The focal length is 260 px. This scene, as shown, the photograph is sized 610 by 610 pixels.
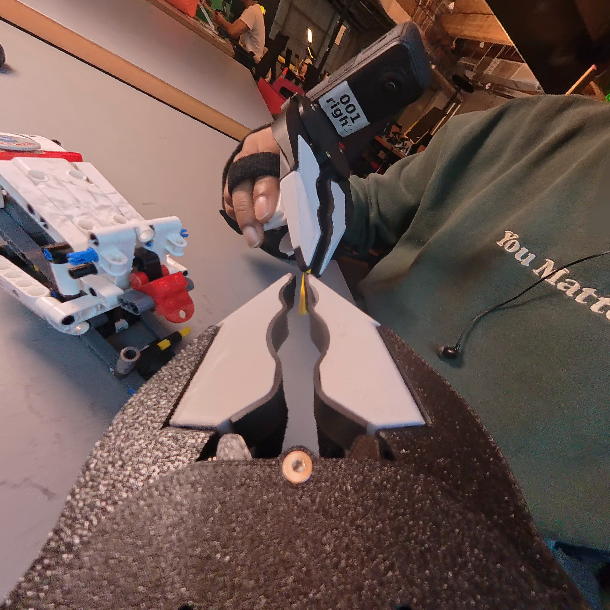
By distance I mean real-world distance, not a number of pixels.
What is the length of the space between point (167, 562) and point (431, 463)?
0.052 metres

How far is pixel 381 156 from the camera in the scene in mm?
3632

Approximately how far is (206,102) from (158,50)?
25.3 cm

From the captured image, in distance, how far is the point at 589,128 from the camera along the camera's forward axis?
22.9cm

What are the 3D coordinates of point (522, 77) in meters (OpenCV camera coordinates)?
(3.409, -3.573, 4.034)

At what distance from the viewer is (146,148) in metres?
0.356

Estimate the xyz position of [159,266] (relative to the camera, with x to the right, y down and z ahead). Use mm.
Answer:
(-73, -19, 127)

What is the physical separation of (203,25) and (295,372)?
3237 mm

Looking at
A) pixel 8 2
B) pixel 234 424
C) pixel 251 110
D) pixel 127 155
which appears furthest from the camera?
pixel 251 110

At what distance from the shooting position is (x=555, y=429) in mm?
185

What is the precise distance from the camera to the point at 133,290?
12.4 centimetres

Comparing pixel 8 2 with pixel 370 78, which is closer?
pixel 370 78

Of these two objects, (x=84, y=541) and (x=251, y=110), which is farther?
(x=251, y=110)

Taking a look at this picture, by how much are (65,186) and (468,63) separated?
7.047 metres

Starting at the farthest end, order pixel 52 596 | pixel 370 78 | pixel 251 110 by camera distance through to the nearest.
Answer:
pixel 251 110, pixel 370 78, pixel 52 596

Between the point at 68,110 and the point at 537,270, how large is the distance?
548mm

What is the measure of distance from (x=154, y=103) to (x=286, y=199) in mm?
506

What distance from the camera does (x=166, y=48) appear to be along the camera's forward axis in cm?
66.7

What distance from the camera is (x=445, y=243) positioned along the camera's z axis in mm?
270

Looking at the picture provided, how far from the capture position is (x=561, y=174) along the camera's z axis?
0.229 m

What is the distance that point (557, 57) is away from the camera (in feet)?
10.997

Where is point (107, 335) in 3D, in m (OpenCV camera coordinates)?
(-0.127, 0.020, 0.165)

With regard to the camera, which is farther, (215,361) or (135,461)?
(215,361)
